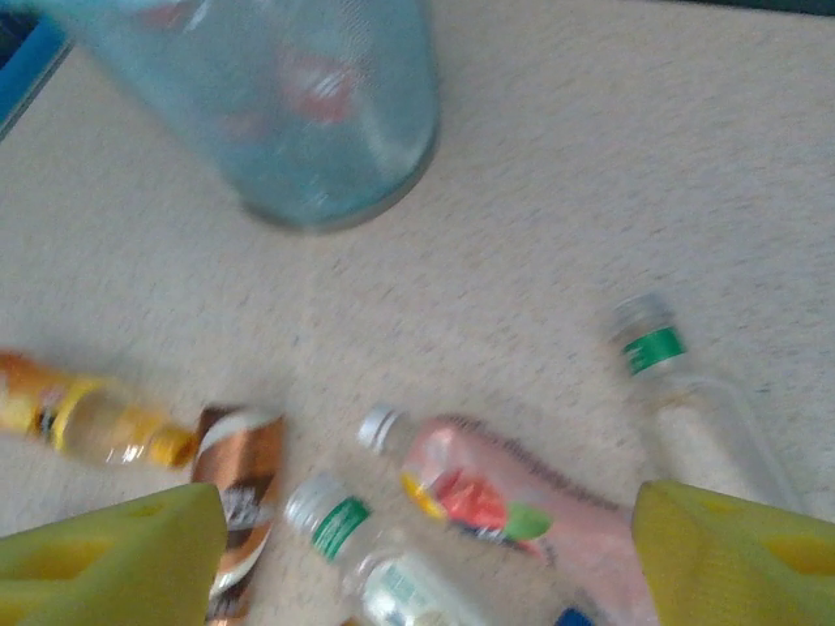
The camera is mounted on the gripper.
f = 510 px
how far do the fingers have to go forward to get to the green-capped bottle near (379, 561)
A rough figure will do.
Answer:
approximately 13 cm
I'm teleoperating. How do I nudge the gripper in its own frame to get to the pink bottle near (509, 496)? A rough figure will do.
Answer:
5 cm right, 14 cm down, 14 cm forward
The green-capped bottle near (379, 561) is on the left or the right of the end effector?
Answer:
left
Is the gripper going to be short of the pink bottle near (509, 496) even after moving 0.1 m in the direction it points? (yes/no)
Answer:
yes
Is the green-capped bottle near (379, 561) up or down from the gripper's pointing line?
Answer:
down
